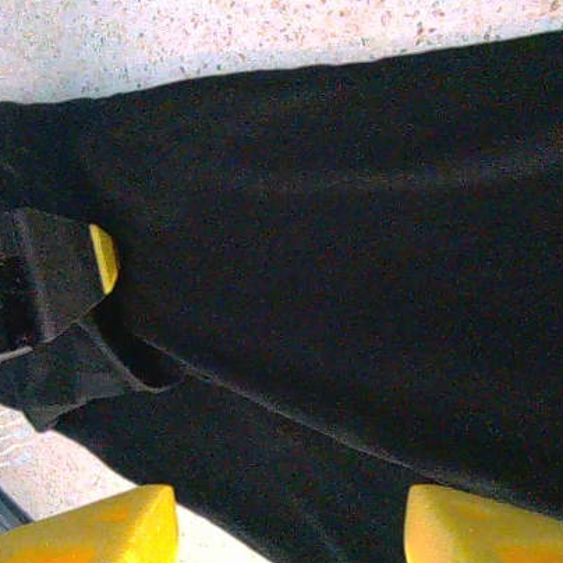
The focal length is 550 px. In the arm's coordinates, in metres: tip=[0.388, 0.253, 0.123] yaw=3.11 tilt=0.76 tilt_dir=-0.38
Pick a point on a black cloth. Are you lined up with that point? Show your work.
Black cloth: at (436, 266)
Spot straight below the gripper: (513, 362)
Gap right in the picture: about -0.028 m
Gap up in the picture: about 0.027 m
Picture right, in the arm's axes = (cos(yaw), sin(yaw)) = (cos(3.11), sin(3.11)) = (-1.000, 0.032)
Picture up, in the arm's axes = (-sin(yaw), cos(yaw)) = (-0.032, -1.000)
Move = gap right * picture right + gap up * picture up = -0.028 * (-1.000, 0.032) + 0.027 * (-0.032, -1.000) = (0.027, -0.028) m
Target = tip + move = (0.388, 0.253) + (0.027, -0.028) = (0.415, 0.225) m
Length of the move = sqrt(0.027^2 + (-0.028)^2) = 0.039 m
Lined up (within 0.02 m)? 0.039 >= 0.02, so no
